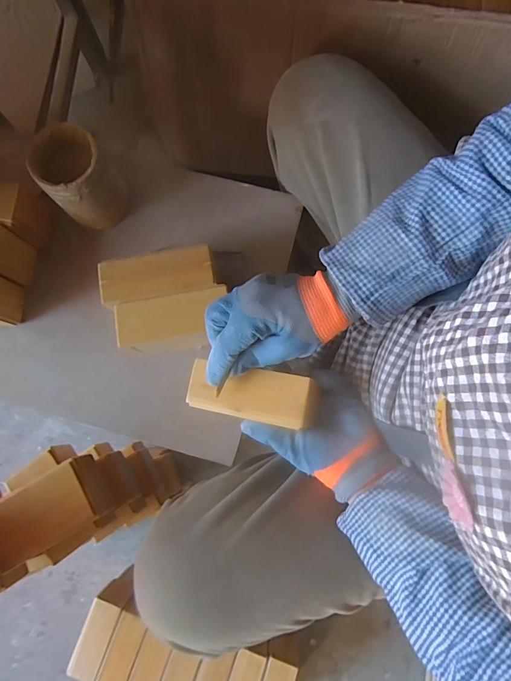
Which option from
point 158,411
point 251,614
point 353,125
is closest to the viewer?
point 251,614

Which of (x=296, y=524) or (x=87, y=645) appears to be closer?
(x=296, y=524)

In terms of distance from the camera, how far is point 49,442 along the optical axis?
831 millimetres

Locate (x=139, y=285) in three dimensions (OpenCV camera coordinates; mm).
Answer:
(-126, -59, 412)

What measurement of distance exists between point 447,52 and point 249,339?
44.2cm

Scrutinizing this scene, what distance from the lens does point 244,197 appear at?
50.6 cm

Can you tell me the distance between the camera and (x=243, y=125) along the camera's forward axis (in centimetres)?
61.6

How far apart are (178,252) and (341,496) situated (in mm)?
304

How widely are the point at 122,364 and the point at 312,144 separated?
0.347 m

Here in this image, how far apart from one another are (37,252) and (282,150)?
0.343 m

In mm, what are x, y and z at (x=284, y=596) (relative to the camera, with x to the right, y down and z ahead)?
(27, 237, 352)

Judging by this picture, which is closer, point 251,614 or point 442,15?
point 251,614

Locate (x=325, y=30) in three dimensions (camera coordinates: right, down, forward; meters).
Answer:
(0.085, -0.376, 0.461)

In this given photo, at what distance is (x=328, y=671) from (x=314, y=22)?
1068 millimetres

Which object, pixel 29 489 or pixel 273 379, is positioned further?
pixel 29 489

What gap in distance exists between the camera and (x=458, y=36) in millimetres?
445

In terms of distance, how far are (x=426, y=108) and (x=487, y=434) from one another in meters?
0.493

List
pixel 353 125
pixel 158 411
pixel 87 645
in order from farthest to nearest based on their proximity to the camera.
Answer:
1. pixel 87 645
2. pixel 158 411
3. pixel 353 125

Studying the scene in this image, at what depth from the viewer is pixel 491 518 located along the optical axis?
19.6cm

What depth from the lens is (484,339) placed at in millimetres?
201

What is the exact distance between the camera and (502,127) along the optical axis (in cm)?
27.9

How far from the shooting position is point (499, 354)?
18.9 centimetres

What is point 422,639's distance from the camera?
0.956 ft
